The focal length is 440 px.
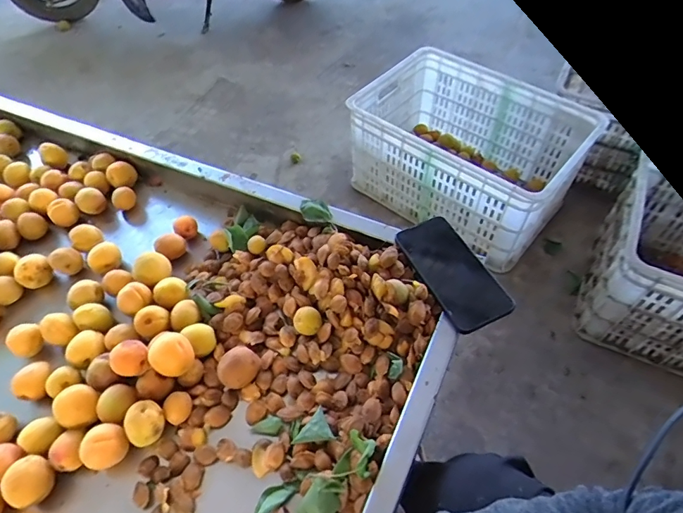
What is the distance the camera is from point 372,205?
1.329 meters

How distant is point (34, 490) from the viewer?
458 millimetres

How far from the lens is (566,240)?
1195 mm

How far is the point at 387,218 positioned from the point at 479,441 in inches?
25.76

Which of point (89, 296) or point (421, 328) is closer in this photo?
point (421, 328)

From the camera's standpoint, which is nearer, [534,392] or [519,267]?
[534,392]

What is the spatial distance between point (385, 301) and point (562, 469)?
672mm

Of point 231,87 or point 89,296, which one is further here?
point 231,87

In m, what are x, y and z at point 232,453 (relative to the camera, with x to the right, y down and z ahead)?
(-0.121, 0.217, 0.488)

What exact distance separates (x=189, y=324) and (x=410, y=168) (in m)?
0.723

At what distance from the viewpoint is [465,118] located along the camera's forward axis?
1384 mm

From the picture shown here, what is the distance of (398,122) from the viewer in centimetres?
134.7

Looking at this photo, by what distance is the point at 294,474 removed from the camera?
477mm

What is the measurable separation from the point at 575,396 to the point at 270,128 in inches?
46.40

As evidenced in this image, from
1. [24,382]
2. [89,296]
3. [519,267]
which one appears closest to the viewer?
[24,382]

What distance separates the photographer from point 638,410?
3.116ft

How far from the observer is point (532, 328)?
1.048 m

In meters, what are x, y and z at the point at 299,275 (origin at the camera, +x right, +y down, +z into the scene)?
(-0.056, 0.026, 0.588)

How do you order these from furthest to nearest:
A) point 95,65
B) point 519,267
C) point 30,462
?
point 95,65 > point 519,267 > point 30,462

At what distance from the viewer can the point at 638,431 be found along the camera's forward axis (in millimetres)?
932

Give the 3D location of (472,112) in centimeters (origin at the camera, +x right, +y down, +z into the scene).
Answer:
(40.7, -44.6, 137.4)

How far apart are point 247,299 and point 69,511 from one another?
29.9 cm

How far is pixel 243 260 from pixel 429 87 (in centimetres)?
98.5
